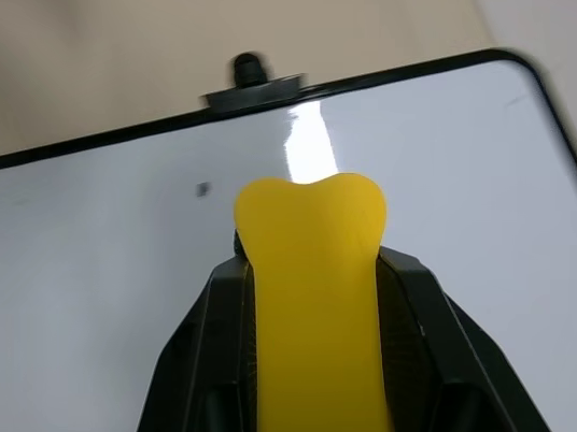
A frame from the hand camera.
How far is point (x=518, y=399) from where the picture was taken?
1: 61 mm
2: 131 mm

1: 61 mm

What's the distance to the eraser at (x=312, y=293) from the camera position?
1: 87 mm
2: 40 mm

1: 87 mm

Point (x=255, y=284) is it farther from camera than point (x=495, y=366)?
1: Yes
2: No

1: Yes

Estimate how far point (x=255, y=284) lies from the eraser at (x=312, y=293) in the physical scene.

12 mm

How far is it from point (x=334, y=219) over to point (x=352, y=229)?

4 mm

So how far is point (x=495, y=366) from point (x=518, y=399)?

5 mm

Range to point (x=351, y=209)?
1: 95 mm
2: 485 mm
3: 163 mm
4: 281 mm

1: 95 mm

I need to know: is point (x=263, y=205) over 50 mm from the camera?
1: Yes
2: No

1: Yes

